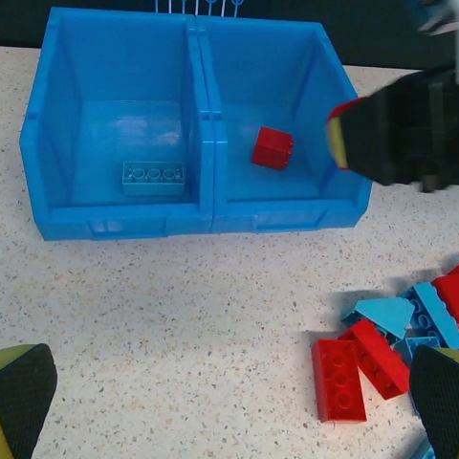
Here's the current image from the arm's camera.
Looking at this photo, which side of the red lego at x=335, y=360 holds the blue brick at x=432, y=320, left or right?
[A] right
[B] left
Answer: A
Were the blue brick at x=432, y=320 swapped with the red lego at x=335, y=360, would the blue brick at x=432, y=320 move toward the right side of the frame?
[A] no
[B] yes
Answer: A
